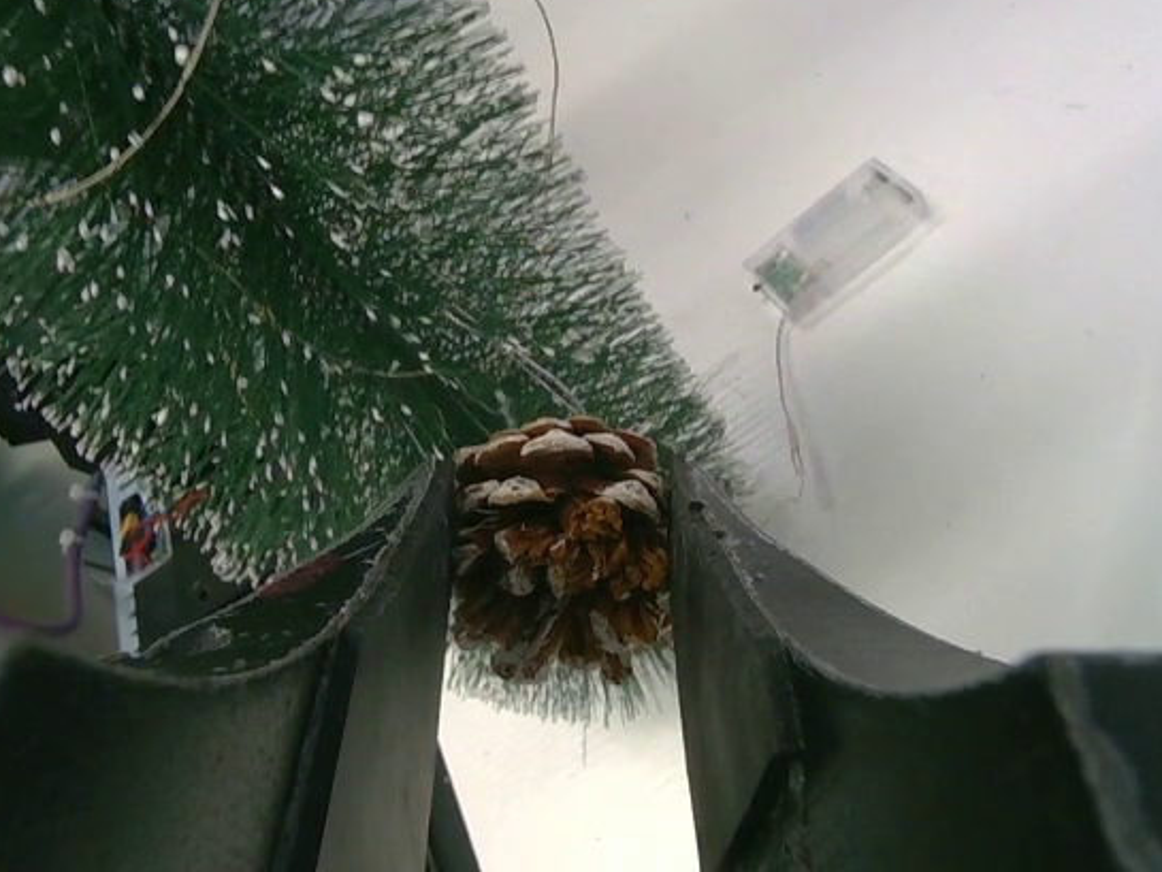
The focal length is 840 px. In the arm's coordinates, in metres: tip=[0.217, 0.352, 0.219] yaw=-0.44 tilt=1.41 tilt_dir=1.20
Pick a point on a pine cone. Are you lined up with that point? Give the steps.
Pine cone: pixel (561, 542)
Where the gripper would land, going straight down: (567, 480)
Gap right in the picture ≈ 0.005 m
Gap up in the picture ≈ -0.017 m
Picture right, in the arm's axes = (cos(yaw), sin(yaw)) = (cos(-0.44), sin(-0.44)) = (0.905, -0.426)
Picture up, in the arm's axes = (-sin(yaw), cos(yaw)) = (0.426, 0.905)
Move = gap right · picture right + gap up · picture up = 0.005 · (0.905, -0.426) + (-0.017) · (0.426, 0.905) = (-0.003, -0.018) m
Target = tip + move = (0.217, 0.352) + (-0.003, -0.018) = (0.214, 0.334) m
Length of the move = √((-0.003)² + (-0.018)²) = 0.018 m
Lined up (within 0.02 m)? 0.018 < 0.02, so yes
